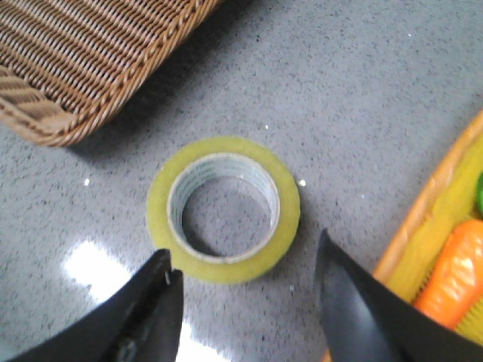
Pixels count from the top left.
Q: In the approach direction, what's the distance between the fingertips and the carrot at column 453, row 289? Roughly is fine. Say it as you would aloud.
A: Eleven centimetres
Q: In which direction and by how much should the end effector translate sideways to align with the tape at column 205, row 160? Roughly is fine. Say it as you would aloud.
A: Left: three centimetres
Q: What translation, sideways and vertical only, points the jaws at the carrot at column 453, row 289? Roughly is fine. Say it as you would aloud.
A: Right: fourteen centimetres, then down: nine centimetres
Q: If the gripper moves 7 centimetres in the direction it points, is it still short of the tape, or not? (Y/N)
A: Y
